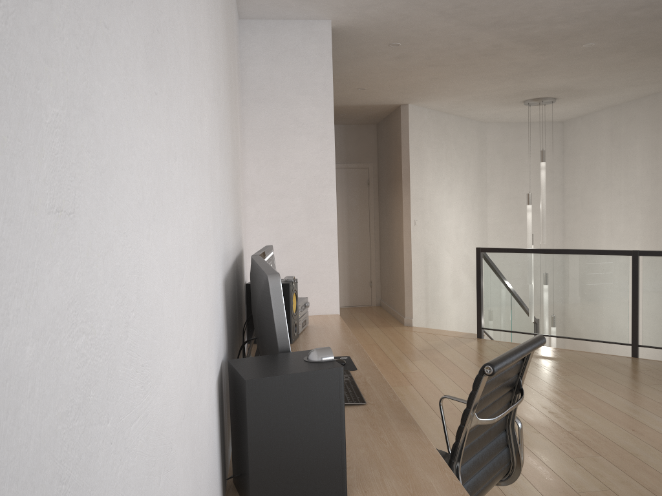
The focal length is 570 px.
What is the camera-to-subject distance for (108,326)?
45 cm

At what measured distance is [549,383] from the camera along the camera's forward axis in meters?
4.63

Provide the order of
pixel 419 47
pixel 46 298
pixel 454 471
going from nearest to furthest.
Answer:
1. pixel 46 298
2. pixel 454 471
3. pixel 419 47

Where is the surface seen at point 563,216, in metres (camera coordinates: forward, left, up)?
(8.85, -3.59, 0.49)

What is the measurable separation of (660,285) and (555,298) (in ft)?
3.09

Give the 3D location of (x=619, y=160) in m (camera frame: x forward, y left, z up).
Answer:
(7.42, -3.73, 1.13)

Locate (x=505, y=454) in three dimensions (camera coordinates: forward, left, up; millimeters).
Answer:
(2083, -633, -751)

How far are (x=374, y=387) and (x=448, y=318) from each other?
18.7 feet

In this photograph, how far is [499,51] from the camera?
15.3ft

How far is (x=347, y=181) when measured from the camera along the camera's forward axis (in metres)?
8.44

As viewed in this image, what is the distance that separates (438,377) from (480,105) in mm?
3763

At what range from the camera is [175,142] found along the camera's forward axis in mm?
833

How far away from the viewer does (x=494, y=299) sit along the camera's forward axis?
618 centimetres

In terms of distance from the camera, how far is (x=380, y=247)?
334 inches

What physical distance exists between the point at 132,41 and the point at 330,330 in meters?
2.88

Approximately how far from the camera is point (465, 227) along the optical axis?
8.14 metres

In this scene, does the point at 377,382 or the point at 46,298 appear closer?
the point at 46,298

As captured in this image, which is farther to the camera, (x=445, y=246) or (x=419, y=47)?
(x=445, y=246)

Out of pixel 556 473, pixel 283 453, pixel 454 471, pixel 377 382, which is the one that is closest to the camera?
pixel 283 453

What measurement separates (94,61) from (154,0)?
0.31 metres

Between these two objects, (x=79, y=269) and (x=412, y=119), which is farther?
(x=412, y=119)

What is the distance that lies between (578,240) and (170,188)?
8586 millimetres

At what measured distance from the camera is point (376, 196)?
8.50m
